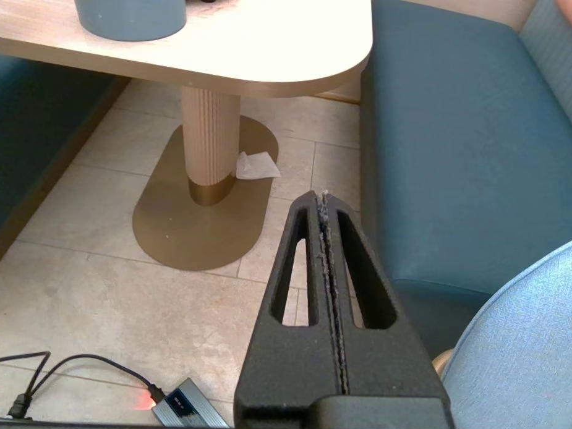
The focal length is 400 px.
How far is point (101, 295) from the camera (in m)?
1.006
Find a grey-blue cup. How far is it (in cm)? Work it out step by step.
Location: (130, 20)
Edges: (80, 20), (185, 20)
Size in pixels = 185 - 80 = 105 px
Actual size ≈ 11.2 cm
Depth = focal length × actual size / size in pixels = 400 × 11.2 / 105 = 42.7 cm
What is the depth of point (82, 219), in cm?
114.3
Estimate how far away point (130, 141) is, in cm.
136.3
